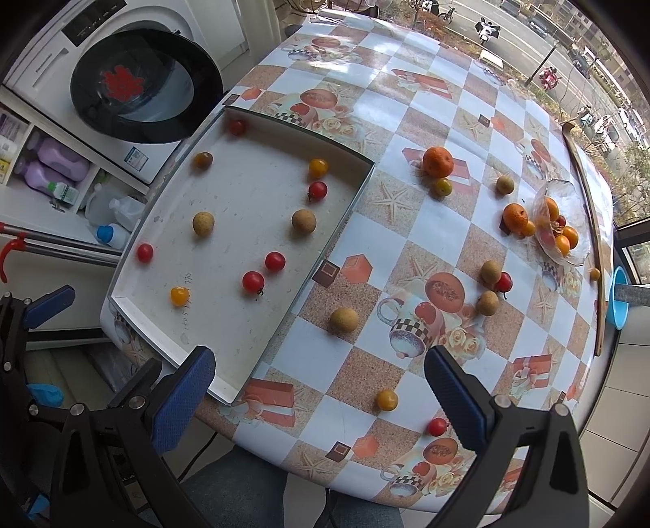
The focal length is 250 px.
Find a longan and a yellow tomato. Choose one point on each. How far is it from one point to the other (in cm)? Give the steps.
Longan: at (343, 319), depth ≈ 23.5 cm
Yellow tomato: at (386, 400), depth ≈ 22.9 cm
Offset in the image plane ≈ 9.9 cm
Depth offset = 23.5 − 22.9 = 0.6 cm
Distance = √(offset in the image plane² + depth offset²) = √(9.9² + 0.6²) = 9.9 cm
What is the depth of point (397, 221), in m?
0.264
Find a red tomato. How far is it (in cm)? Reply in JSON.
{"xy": [437, 427], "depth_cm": 22.2}
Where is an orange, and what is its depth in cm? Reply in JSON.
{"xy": [438, 161], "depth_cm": 23.8}
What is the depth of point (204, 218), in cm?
24.4
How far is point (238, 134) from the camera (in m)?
0.275
